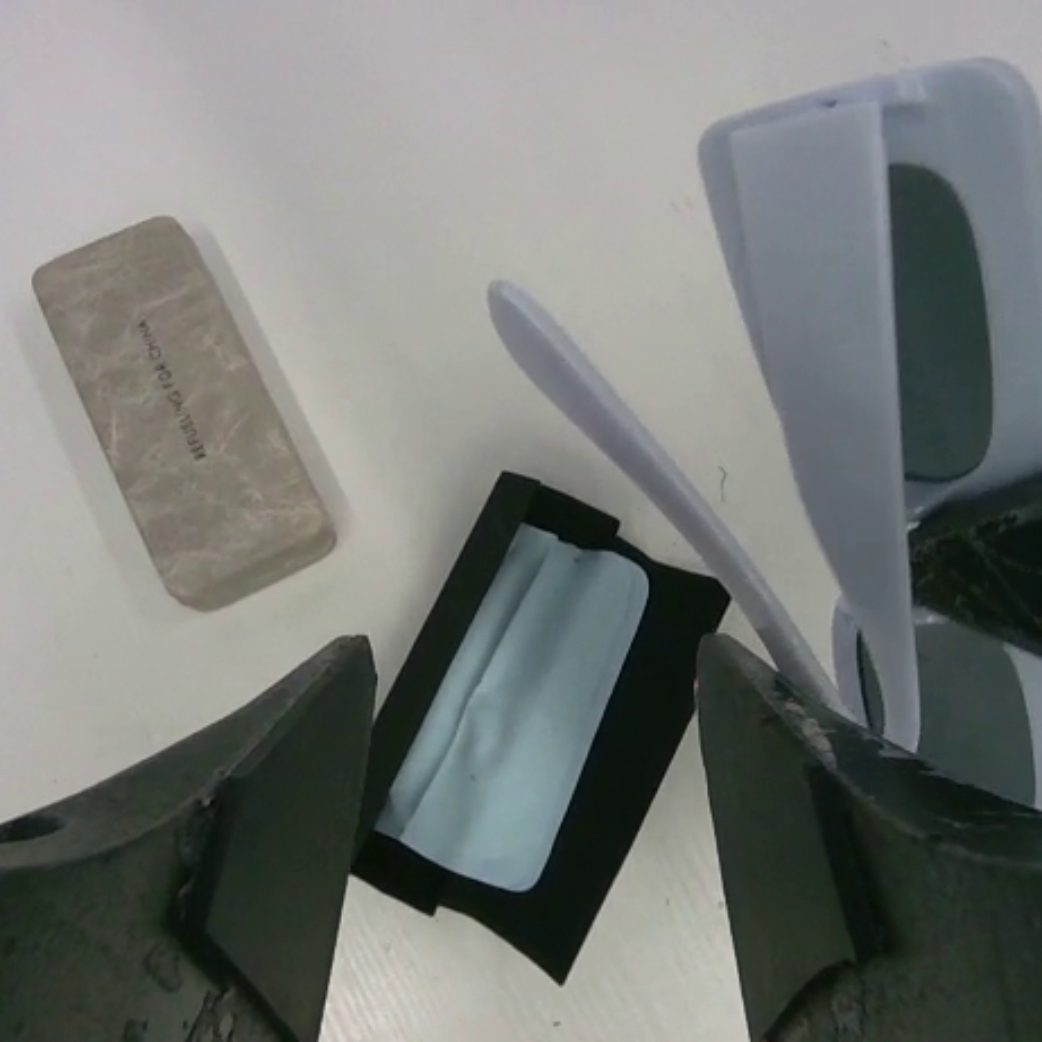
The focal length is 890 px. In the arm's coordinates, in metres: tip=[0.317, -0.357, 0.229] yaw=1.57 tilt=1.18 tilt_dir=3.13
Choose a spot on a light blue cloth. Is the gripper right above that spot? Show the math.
Light blue cloth: pixel (518, 704)
Where the gripper would land: (522, 745)
Offset right in the picture: about -0.001 m
Offset up in the picture: about 0.016 m
Picture right, in the arm's axes = (cos(yaw), sin(yaw)) = (cos(1.57), sin(1.57)) = (0.001, 1.000)
Picture up, in the arm's axes = (-sin(yaw), cos(yaw)) = (-1.000, 0.001)
Move = offset right * picture right + offset up * picture up = -0.001 * (0.001, 1.000) + 0.016 * (-1.000, 0.001) = (-0.016, -0.001) m
Goal = tip + move = (0.317, -0.357) + (-0.016, -0.001) = (0.301, -0.358) m
Length of the move = sqrt((-0.016)^2 + (-0.001)^2) = 0.016 m
Lined up (within 0.02 m)? 0.016 < 0.02, so yes
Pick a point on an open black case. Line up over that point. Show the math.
Open black case: pixel (654, 681)
Where the gripper would land: (522, 745)
Offset right in the picture: about 0.051 m
Offset up in the picture: about 0.023 m
Picture right, in the arm's axes = (cos(yaw), sin(yaw)) = (cos(1.57), sin(1.57)) = (0.001, 1.000)
Picture up, in the arm's axes = (-sin(yaw), cos(yaw)) = (-1.000, 0.001)
Move = offset right * picture right + offset up * picture up = 0.051 * (0.001, 1.000) + 0.023 * (-1.000, 0.001) = (-0.023, 0.051) m
Goal = tip + move = (0.317, -0.357) + (-0.023, 0.051) = (0.294, -0.306) m
Length of the move = sqrt((-0.023)^2 + 0.051^2) = 0.056 m
Already lined up (within 0.02 m)? 0.056 >= 0.02, so no
